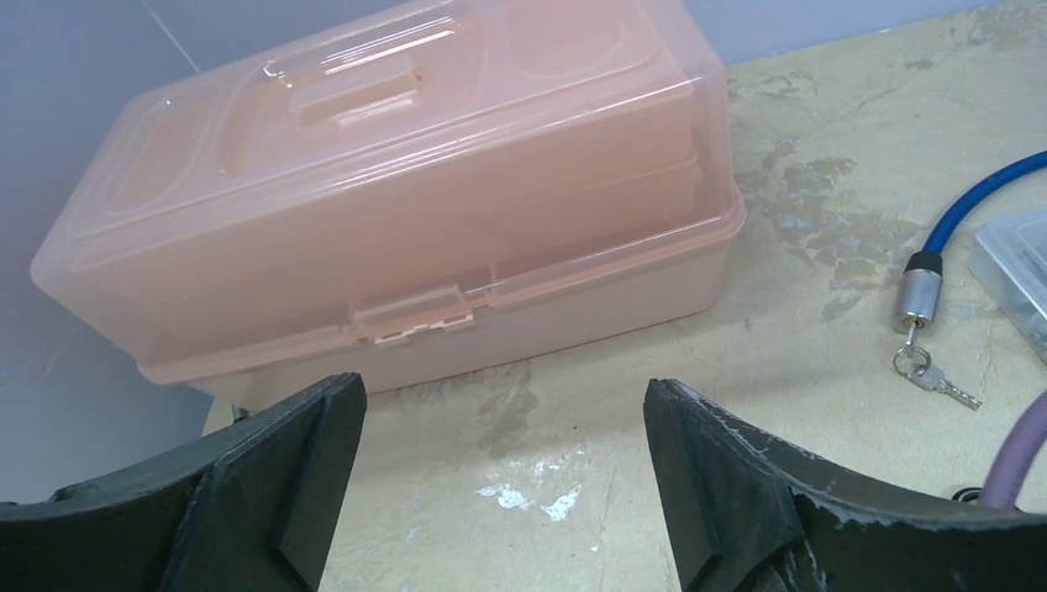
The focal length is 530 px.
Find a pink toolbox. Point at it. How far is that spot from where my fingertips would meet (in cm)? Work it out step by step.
Where the fingertips would meet: pixel (503, 387), depth: about 14.8 cm
Pink toolbox: pixel (424, 200), depth: about 28.4 cm
Ahead = object depth - fingertip depth = 28.4 - 14.8 = 13.6 cm
Right of the fingertips: about -5.0 cm
Down from the fingertips: about -7.8 cm
Total distance = sqrt(ahead^2 + right^2 + down^2) = sqrt(13.6^2 + (-5.0)^2 + (-7.8)^2) = 16.5 cm
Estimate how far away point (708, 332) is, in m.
0.405
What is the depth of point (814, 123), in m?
0.500
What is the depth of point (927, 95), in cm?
48.6
